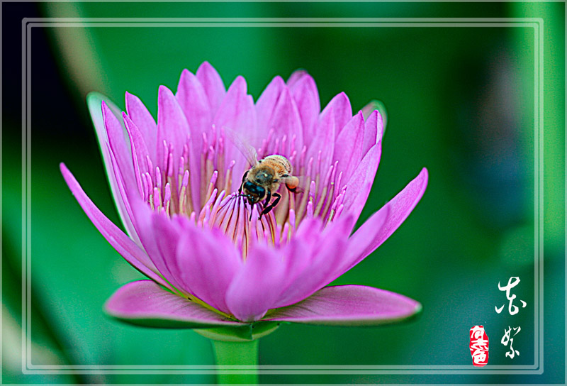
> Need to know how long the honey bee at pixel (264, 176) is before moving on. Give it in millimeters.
Probably 16 mm.
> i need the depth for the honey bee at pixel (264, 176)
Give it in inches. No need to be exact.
About 5 in from the camera.
